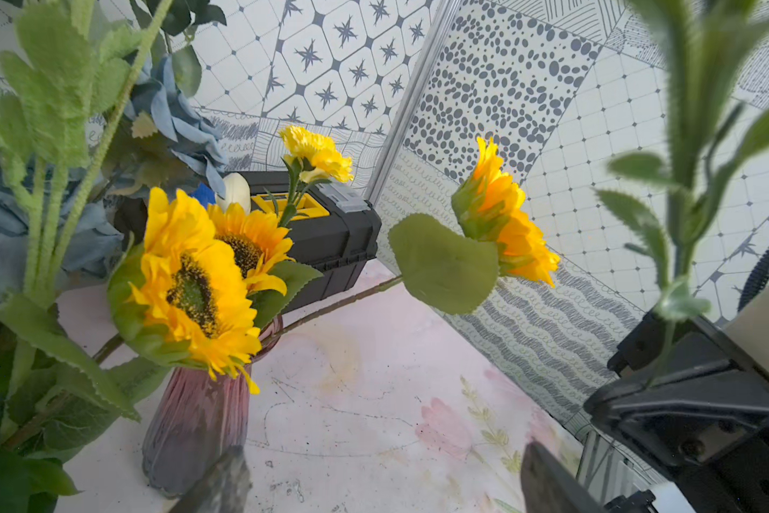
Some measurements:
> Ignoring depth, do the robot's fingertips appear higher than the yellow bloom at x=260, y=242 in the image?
No
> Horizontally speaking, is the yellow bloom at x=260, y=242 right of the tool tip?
No
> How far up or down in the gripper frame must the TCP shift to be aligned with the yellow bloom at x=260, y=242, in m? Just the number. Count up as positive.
-0.025
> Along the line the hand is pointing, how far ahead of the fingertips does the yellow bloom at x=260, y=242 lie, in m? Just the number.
0.188
